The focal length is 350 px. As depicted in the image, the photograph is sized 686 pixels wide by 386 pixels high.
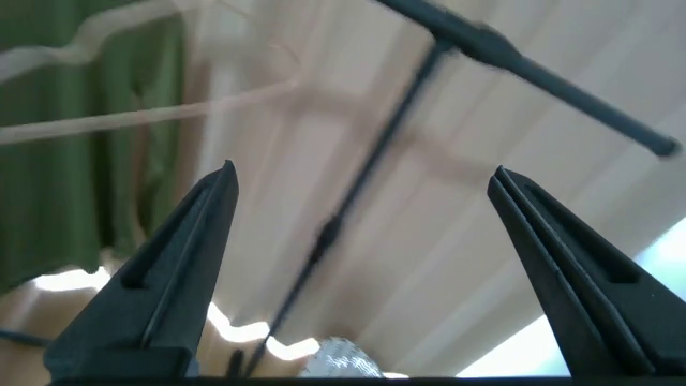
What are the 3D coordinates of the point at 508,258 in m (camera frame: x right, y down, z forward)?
(0.409, 0.162, 0.851)

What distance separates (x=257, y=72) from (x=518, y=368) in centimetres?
101.2

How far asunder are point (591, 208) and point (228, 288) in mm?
1024

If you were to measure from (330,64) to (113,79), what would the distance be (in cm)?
42.0

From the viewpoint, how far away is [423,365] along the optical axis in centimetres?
119.2

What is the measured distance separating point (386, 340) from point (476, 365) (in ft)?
0.940

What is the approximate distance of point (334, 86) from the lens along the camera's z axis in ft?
2.300

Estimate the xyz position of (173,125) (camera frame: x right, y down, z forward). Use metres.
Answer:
(-0.370, -0.147, 0.761)

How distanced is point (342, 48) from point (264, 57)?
0.149 m

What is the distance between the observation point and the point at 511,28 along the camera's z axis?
1.992 ft

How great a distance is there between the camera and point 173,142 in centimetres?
78.7

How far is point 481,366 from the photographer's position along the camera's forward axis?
3.478 ft

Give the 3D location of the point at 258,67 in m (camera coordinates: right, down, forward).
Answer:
(-0.160, -0.243, 0.671)

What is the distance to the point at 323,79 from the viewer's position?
2.265 ft

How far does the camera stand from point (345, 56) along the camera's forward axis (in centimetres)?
65.8

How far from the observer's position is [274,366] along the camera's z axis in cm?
116.1

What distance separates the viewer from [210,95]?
2.327 feet

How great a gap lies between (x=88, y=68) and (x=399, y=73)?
58.4cm
